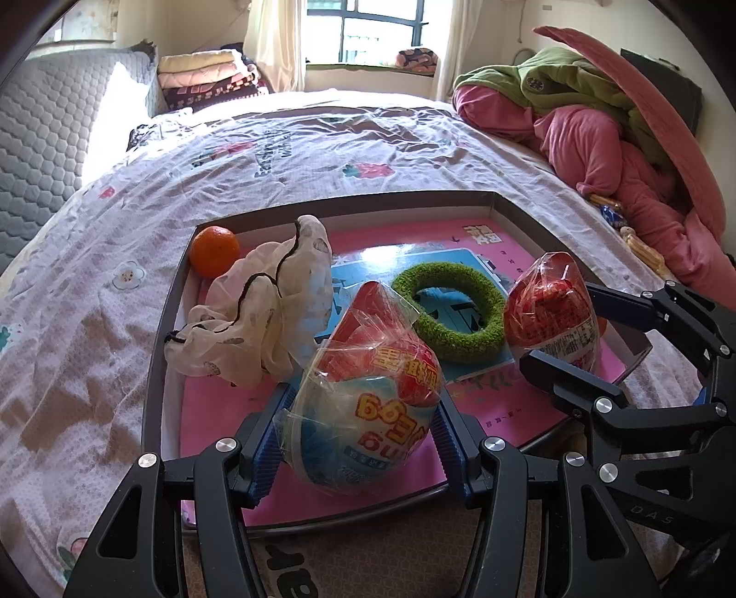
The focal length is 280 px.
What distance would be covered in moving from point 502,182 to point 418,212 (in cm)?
22.8

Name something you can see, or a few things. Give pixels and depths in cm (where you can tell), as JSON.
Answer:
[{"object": "dark cord", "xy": [278, 280]}, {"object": "fuzzy green ring", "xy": [451, 313]}, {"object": "tray", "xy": [158, 368], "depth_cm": 11.8}, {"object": "printed pale sheet", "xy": [299, 152], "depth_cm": 39.1}, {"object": "window", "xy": [372, 27]}, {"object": "cellophane-wrapped toy egg", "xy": [368, 395], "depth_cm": 8.1}]

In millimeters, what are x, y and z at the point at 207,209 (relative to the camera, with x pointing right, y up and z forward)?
(-179, 122, 274)

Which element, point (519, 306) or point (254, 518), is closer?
point (254, 518)

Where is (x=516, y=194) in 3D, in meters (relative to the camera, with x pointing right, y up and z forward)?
(0.219, 0.174, 0.339)

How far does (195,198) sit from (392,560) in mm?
382

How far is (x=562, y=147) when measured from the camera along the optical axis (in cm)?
46.4

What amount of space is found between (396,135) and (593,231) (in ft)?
1.335

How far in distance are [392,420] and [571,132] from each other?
75.3 cm

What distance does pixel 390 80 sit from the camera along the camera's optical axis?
204.1 centimetres

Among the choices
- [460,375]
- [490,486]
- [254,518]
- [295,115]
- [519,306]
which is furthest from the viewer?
[295,115]

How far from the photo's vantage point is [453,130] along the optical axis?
563mm

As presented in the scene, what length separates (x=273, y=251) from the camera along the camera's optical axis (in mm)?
142

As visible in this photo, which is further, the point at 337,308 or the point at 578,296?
the point at 337,308

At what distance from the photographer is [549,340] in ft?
0.375

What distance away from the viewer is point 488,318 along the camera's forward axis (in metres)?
0.161

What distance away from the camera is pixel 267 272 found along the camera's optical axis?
133 mm

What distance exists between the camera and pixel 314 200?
0.232m
